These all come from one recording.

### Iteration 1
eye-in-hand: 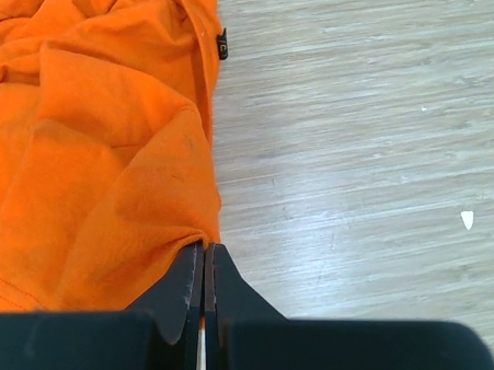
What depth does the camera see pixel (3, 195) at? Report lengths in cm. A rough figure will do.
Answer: roughly 26 cm

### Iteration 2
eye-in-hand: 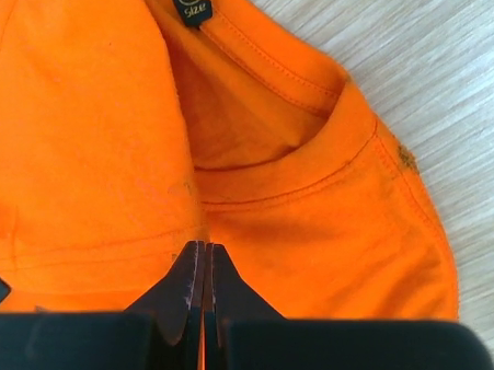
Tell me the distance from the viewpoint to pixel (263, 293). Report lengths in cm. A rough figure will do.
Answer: roughly 21 cm
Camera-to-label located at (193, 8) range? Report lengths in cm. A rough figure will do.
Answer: roughly 18 cm
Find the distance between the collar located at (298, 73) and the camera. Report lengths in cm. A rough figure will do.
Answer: roughly 18 cm
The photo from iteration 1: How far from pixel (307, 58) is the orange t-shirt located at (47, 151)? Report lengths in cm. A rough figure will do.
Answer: roughly 19 cm

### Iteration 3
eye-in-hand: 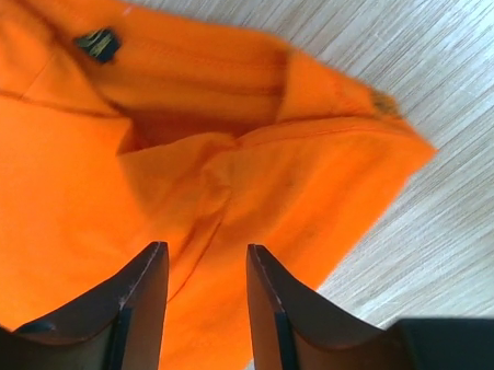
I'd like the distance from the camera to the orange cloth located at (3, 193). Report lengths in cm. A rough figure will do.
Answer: roughly 20 cm
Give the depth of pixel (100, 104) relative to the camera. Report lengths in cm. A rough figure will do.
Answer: roughly 18 cm
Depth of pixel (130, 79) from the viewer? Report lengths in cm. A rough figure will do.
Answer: roughly 17 cm
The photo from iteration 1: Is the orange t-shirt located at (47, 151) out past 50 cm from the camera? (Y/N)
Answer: N
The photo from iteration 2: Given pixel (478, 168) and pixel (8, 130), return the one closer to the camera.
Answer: pixel (478, 168)
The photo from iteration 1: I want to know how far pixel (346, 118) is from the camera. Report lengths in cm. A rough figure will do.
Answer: roughly 33 cm
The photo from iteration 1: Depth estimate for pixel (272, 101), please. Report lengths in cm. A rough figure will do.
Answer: roughly 32 cm
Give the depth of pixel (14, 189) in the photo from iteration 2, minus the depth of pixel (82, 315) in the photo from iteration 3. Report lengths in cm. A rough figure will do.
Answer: 15 cm
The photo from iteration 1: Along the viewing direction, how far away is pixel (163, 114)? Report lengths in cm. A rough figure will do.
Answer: roughly 27 cm
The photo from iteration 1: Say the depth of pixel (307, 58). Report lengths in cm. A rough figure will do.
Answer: roughly 33 cm
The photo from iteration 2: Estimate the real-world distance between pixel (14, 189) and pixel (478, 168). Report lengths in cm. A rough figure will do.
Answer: roughly 22 cm
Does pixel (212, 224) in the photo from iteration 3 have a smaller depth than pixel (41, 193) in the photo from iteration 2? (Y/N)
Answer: Y
